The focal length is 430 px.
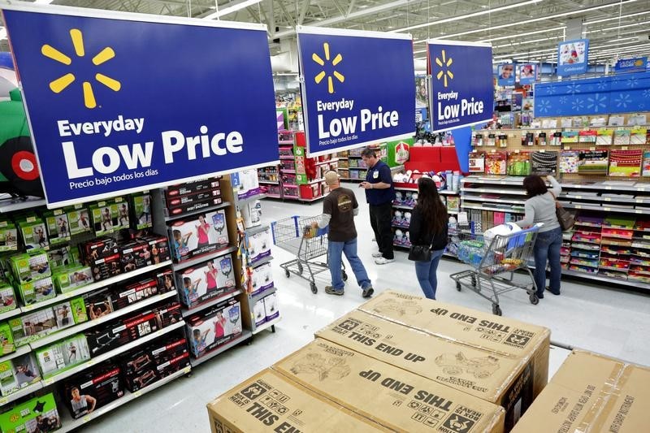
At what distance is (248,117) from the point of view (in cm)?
207

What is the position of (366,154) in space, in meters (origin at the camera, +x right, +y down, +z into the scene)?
(0.66, -0.97, 6.67)

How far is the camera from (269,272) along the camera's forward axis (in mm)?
4914

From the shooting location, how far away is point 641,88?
8.22 metres

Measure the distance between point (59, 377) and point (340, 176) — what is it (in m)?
12.0

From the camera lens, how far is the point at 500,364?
158 cm

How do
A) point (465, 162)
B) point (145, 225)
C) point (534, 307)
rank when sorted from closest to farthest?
1. point (145, 225)
2. point (534, 307)
3. point (465, 162)

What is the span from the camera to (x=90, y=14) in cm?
150

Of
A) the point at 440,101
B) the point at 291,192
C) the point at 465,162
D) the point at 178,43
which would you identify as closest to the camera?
the point at 178,43

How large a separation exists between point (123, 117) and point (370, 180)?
5.49 m

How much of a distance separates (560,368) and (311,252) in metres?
4.99

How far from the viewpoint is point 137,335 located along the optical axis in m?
3.86

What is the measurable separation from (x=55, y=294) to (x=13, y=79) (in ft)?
6.11

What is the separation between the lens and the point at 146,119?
1701 mm

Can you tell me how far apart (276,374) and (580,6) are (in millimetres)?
16279

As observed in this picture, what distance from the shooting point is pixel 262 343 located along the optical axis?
4.84 m

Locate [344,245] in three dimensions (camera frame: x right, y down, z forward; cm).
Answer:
(25, 39, 566)

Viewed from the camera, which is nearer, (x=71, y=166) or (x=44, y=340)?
(x=71, y=166)

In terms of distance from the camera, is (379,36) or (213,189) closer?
(379,36)

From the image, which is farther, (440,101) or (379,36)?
(440,101)

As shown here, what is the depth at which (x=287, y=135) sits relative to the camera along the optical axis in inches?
467

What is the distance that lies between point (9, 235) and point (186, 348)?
1.86 meters

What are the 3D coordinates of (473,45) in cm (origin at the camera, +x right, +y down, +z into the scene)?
(127, -146, 365)
